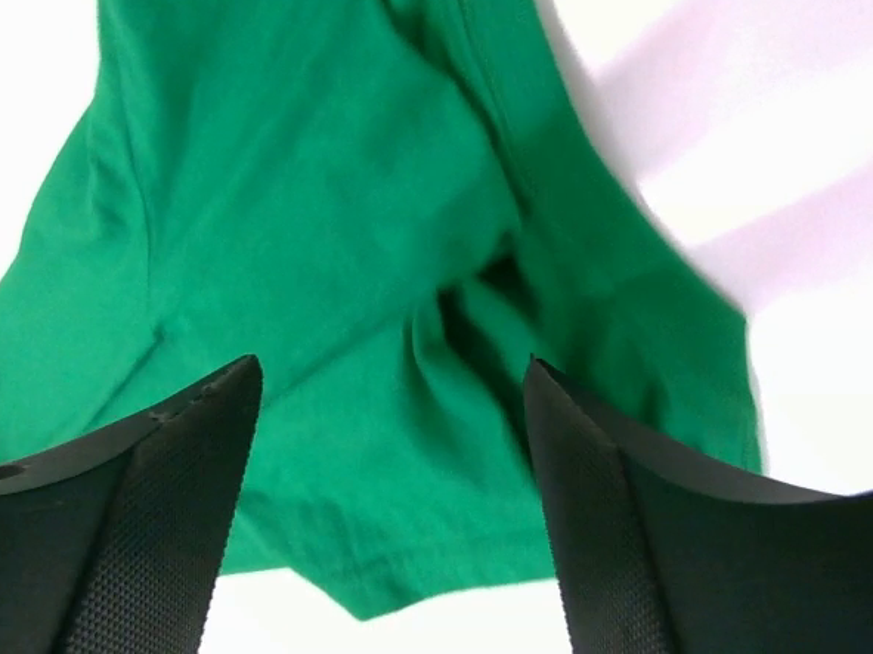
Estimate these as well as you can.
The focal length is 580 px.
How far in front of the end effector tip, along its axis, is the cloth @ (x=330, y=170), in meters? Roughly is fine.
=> Looks like 0.07 m.
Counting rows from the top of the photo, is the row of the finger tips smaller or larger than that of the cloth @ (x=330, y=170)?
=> The row number is larger for the finger tips.
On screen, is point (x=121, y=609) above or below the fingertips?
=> Point (x=121, y=609) appears below the fingertips in the 2D image.
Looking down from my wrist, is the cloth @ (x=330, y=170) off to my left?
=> Yes
